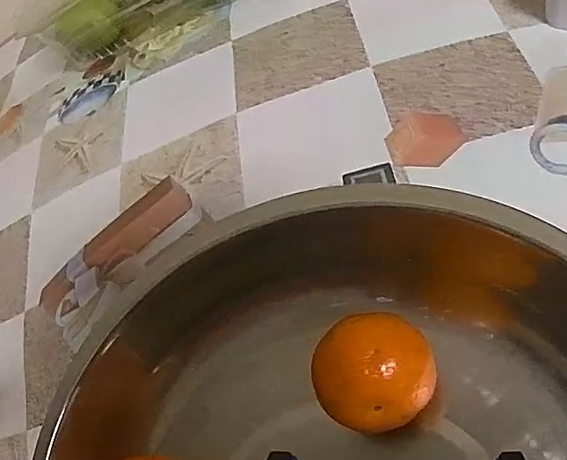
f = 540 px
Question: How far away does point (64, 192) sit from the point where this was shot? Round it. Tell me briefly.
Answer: Somewhere near 11 inches.

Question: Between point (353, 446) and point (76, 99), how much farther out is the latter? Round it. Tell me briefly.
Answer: Around 6 inches deeper.

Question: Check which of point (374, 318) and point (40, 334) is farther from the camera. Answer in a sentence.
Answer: Point (40, 334) is the more distant one.

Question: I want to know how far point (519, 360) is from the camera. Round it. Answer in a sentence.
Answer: I'd estimate 6 inches.

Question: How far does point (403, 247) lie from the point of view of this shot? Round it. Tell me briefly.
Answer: Roughly 7 inches from the viewpoint.

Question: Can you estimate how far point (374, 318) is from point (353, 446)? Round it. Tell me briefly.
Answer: Close to 2 inches.

